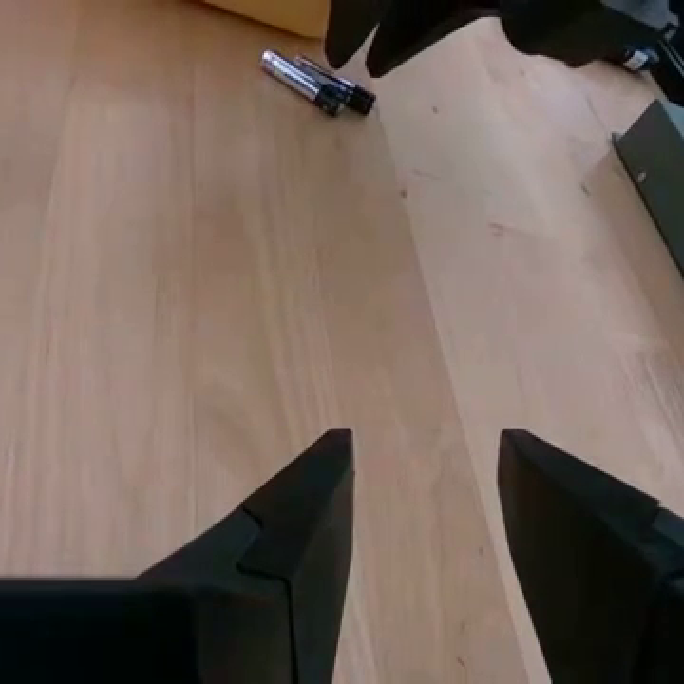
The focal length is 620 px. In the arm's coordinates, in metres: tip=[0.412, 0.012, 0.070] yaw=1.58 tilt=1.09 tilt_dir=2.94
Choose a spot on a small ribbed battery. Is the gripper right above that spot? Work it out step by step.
Small ribbed battery: pixel (316, 92)
Spot straight below the gripper: (297, 583)
Gap right in the image ≈ -0.014 m (measured in the arm's xy plane; from this camera angle, the point appears right of the landing spot)
Gap up in the image ≈ 0.222 m
Image right, in the arm's axes = (cos(yaw), sin(yaw)) = (cos(1.58), sin(1.58)) = (-0.009, 1.000)
Image up, in the arm's axes = (-sin(yaw), cos(yaw)) = (-1.000, -0.009)
Move = gap right * image right + gap up * image up = -0.014 * (-0.009, 1.000) + 0.222 * (-1.000, -0.009) = (-0.222, -0.016) m
New position = tip + move = (0.412, 0.012) + (-0.222, -0.016) = (0.190, -0.004) m
Length of the move = sqrt((-0.222)^2 + (-0.016)^2) = 0.223 m
Lined up (within 0.02 m)? 0.223 >= 0.02, so no
